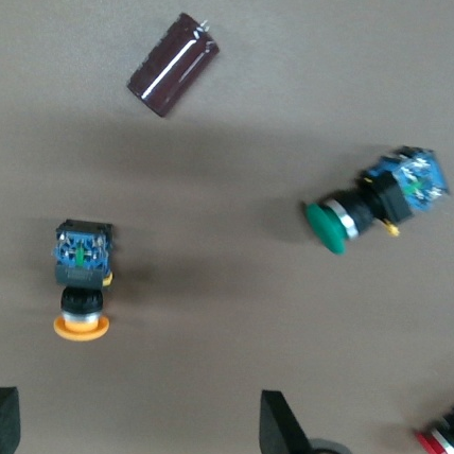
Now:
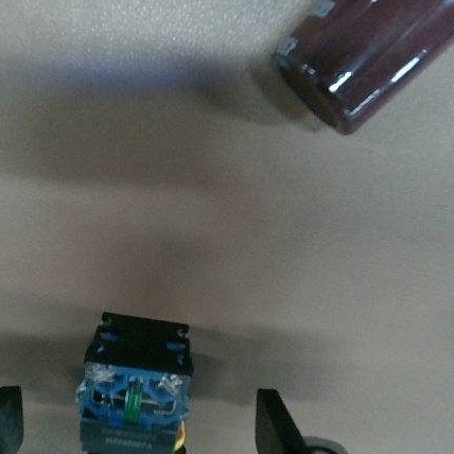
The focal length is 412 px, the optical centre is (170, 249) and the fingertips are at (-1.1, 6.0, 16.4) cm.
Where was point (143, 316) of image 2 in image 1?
[88, 219]
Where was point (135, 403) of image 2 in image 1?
[80, 254]
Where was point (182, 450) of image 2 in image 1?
[111, 290]
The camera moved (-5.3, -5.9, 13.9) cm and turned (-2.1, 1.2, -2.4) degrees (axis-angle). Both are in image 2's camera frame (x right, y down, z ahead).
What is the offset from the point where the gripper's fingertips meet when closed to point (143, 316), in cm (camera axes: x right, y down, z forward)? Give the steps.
Same point in image 1: (88, 219)
Lens distortion: small
With the camera's turn undone = (88, 219) rotated by (2.1, -1.2, 2.4) degrees = (80, 200)
Parallax in y = 200 − 316 = -116 px
Pixels from centre = 200 − 249 = -49 px
Depth = (focal length × move down − pixels from centre × move ahead) / parallax = (412 × (-5.9) − (-49) × 13.9) / (-116) = (-2430.8 − (-681.1)) / (-116) = -1749.7 / (-116) = 15.1 cm
Right of the camera = (x − centre x) × depth / focal length = (143 − 170) × 15.1 / 412 = -1.0 cm
Down from the camera = (y − centre y) × depth / focal length = (316 − 249) × 15.1 / 412 = 2.5 cm
From the fingertips = (right, down, depth) − fingertips = (-1.0, 2.5, 15.1) − (-1.1, 6.0, 16.4) = (0.1, -3.5, -1.3) cm
Between the fingers? no
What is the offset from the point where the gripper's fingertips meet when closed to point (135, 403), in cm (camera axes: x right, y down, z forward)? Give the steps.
Same point in image 1: (80, 254)
Lens distortion: small
With the camera's turn undone = (80, 254) rotated by (2.1, -1.2, 2.4) degrees = (71, 235)
Parallax in y = 235 − 403 = -168 px
Pixels from centre = 235 − 249 = -14 px
Depth = (focal length × move down − pixels from centre × move ahead) / parallax = (412 × (-5.9) − (-14) × 13.9) / (-168) = (-2430.8 − (-194.6)) / (-168) = -2236.2 / (-168) = 13.3 cm
Right of the camera = (x − centre x) × depth / focal length = (135 − 170) × 13.3 / 412 = -1.1 cm
Down from the camera = (y − centre y) × depth / focal length = (403 − 249) × 13.3 / 412 = 5.0 cm
From the fingertips = (right, down, depth) − fingertips = (-1.1, 5.0, 13.3) − (-1.1, 6.0, 16.4) = (0.0, -1.0, -3.1) cm
Between the fingers? maybe
